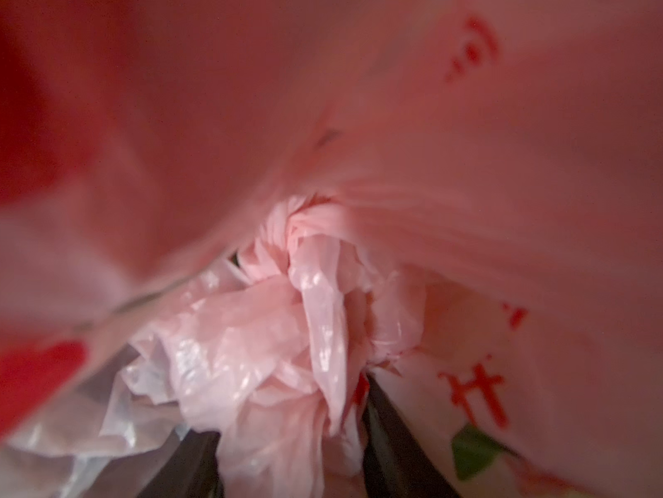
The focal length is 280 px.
Relative to the camera, the point at (344, 401) sits at a depth of 0.07 m.
From the lens, the point at (244, 379) is about 0.07 m away.
The point at (266, 270) lies at roughly 0.08 m from the camera.
Straight-line distance, the point at (344, 394) to the point at (198, 460): 0.04 m.
The camera is separated from the point at (344, 394) by 0.07 m.
The point at (358, 375) has a depth from the camera of 0.08 m.
